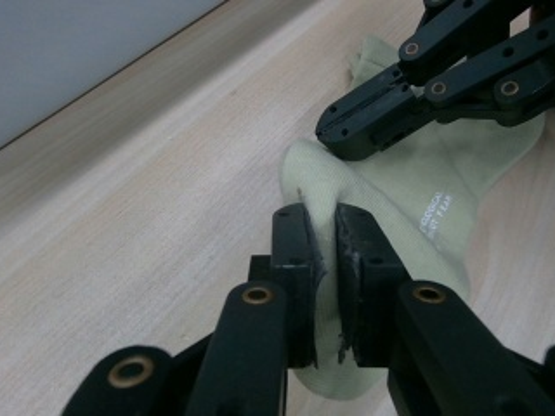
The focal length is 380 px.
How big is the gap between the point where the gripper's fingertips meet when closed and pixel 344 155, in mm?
58

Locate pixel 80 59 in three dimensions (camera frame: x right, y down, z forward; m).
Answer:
(-0.078, -0.059, 0.152)

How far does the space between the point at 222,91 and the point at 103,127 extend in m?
0.057

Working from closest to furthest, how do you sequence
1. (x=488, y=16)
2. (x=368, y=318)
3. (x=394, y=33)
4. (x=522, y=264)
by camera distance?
(x=368, y=318) < (x=488, y=16) < (x=522, y=264) < (x=394, y=33)

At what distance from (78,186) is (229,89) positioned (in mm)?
81

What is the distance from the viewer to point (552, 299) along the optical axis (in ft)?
0.511

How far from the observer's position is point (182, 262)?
149 mm

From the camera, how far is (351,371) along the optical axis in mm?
93

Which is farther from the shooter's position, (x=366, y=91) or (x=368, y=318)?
(x=366, y=91)

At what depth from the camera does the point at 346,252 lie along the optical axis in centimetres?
8.5

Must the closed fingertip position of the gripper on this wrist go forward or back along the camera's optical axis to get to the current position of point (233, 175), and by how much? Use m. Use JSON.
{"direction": "forward", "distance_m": 0.052}

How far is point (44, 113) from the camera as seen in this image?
157mm

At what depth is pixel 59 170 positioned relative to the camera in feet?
0.520

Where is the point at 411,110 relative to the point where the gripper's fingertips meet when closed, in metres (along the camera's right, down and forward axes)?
(0.038, -0.045, 0.030)

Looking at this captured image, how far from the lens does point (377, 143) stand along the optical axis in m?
0.154

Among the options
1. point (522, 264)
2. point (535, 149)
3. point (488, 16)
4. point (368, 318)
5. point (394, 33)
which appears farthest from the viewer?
point (394, 33)

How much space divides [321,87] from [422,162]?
0.204ft

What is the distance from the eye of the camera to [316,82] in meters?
0.191

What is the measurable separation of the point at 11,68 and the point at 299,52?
0.127 meters

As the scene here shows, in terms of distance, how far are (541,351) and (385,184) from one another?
0.301ft

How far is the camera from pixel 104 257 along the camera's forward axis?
147 millimetres

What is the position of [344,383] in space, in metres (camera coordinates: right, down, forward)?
(0.017, 0.045, 0.095)

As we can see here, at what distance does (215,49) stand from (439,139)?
120 millimetres

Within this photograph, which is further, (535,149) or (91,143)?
(535,149)

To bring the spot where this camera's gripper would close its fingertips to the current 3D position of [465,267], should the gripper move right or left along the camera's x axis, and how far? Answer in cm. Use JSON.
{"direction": "right", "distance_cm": 6.6}

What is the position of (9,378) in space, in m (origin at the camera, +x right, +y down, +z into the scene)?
(-0.090, 0.057, 0.128)

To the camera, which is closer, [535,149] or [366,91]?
[366,91]
